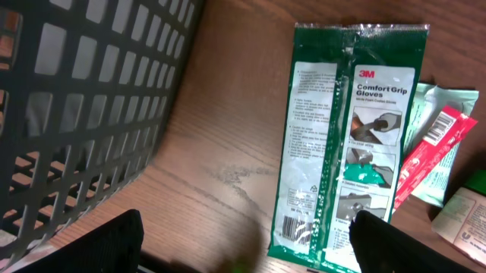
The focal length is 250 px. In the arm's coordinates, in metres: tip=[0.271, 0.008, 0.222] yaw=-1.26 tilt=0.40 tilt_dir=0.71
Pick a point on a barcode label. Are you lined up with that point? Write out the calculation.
Barcode label: at (296, 230)
Where the gripper would land: (272, 147)
Gap right in the image ≈ 0.034 m
Gap up in the image ≈ -0.104 m
Image right, in the arm's axes = (cos(yaw), sin(yaw)) = (cos(-1.26), sin(-1.26)) = (0.306, -0.952)
Image up, in the arm's axes = (-sin(yaw), cos(yaw)) = (0.952, 0.306)
Move = gap right × image right + gap up × image up = 0.034 × (0.306, -0.952) + (-0.104) × (0.952, 0.306) = (-0.089, -0.064) m
New position = tip + move = (0.271, 0.008) + (-0.089, -0.064) = (0.182, -0.056) m
Distance to move = √((-0.089)² + (-0.064)²) = 0.110 m
Lined up (within 0.02 m)? 0.110 ≥ 0.02, so no
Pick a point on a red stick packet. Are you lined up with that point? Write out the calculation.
Red stick packet: at (452, 124)
Where the gripper would land: (272, 147)
Gap right in the image ≈ 0.183 m
Gap up in the image ≈ 0.035 m
Image right, in the arm's axes = (cos(yaw), sin(yaw)) = (cos(-1.26), sin(-1.26)) = (0.306, -0.952)
Image up, in the arm's axes = (-sin(yaw), cos(yaw)) = (0.952, 0.306)
Move = gap right × image right + gap up × image up = 0.183 × (0.306, -0.952) + 0.035 × (0.952, 0.306) = (0.089, -0.164) m
New position = tip + move = (0.271, 0.008) + (0.089, -0.164) = (0.360, -0.156) m
Distance to move = √(0.089² + (-0.164)²) = 0.187 m
Lined up (within 0.02 m)? 0.187 ≥ 0.02, so no
